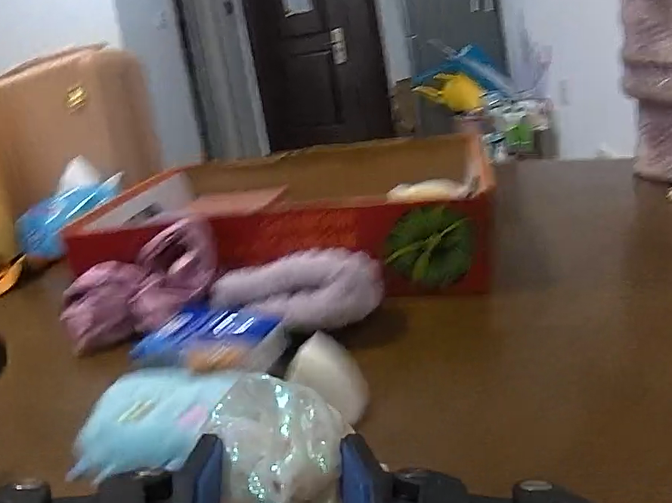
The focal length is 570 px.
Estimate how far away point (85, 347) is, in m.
0.374
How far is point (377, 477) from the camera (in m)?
0.110
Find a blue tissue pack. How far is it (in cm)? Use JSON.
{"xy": [198, 337], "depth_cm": 30.6}
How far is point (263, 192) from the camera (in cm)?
57.0
